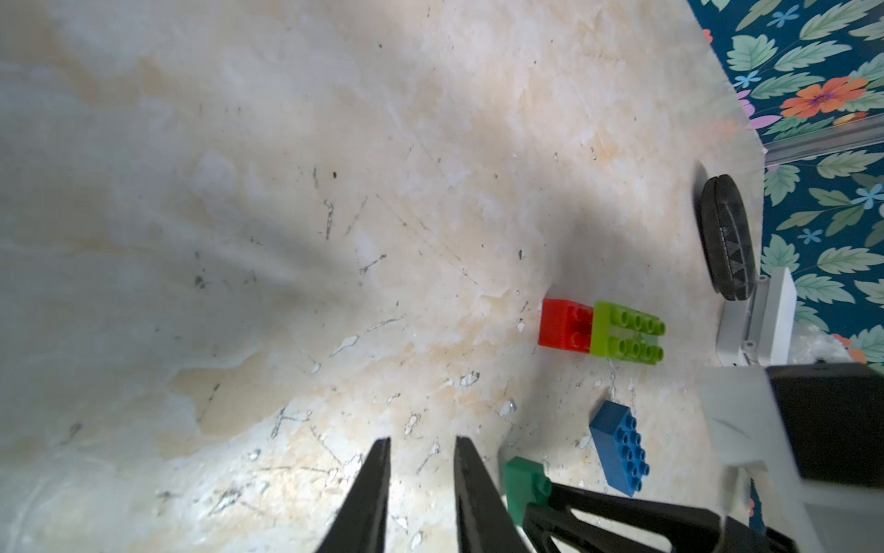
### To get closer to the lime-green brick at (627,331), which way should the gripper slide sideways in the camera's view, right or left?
right

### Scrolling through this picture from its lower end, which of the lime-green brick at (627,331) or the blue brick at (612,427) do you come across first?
the blue brick

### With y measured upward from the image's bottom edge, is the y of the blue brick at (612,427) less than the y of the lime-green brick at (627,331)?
yes

